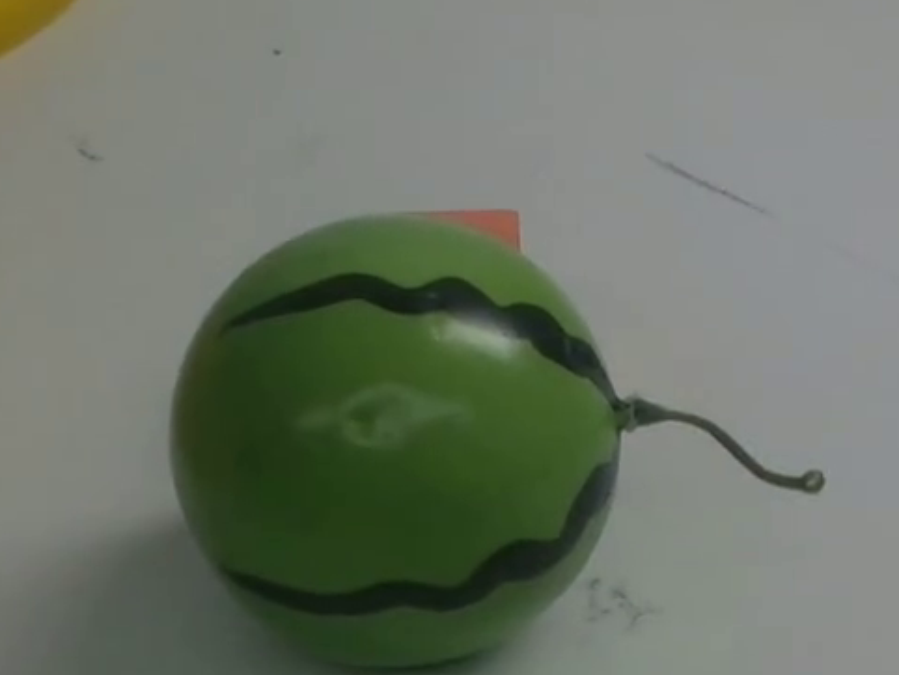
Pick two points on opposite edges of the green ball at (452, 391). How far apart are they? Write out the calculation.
Physical size ≈ 7.0 cm
Edge pixels: (367, 216), (554, 602)
Apparent size = √((554 − 367)² + (602 − 216)²) = 429 px
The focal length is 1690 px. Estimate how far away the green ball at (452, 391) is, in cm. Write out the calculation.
Depth = focal length × physical size / apparent size = 1690 × 7.0 / 429 = 27.6 cm
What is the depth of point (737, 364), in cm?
36.5
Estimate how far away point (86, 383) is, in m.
0.379
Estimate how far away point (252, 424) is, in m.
0.262
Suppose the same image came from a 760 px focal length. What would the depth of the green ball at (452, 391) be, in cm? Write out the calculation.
Depth = focal length × physical size / apparent size = 760 × 7.0 / 429 = 12.4 cm
